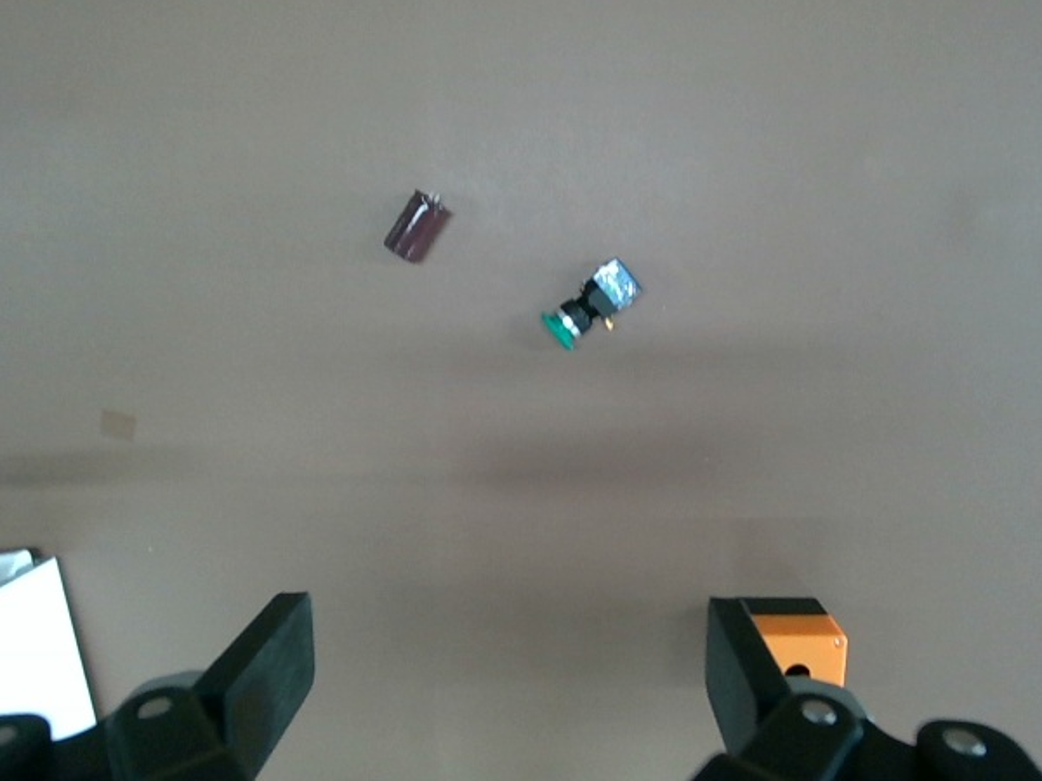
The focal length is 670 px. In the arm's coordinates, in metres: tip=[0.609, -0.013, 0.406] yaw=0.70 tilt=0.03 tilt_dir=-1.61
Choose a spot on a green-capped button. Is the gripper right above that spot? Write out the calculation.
Green-capped button: pixel (587, 308)
Going straight down, the gripper lands at: (552, 371)
Gap right in the image ≈ 0.030 m
Gap up in the image ≈ 0.054 m
Image right, in the arm's axes = (cos(yaw), sin(yaw)) = (cos(0.70), sin(0.70)) = (0.765, 0.644)
Image up, in the arm's axes = (-sin(yaw), cos(yaw)) = (-0.644, 0.765)
Move = gap right × image right + gap up × image up = 0.030 × (0.765, 0.644) + 0.054 × (-0.644, 0.765) = (-0.012, 0.061) m
New position = tip + move = (0.609, -0.013) + (-0.012, 0.061) = (0.597, 0.048) m
Distance to move = √((-0.012)² + 0.061²) = 0.062 m
Lined up (within 0.02 m)? 0.062 ≥ 0.02, so no
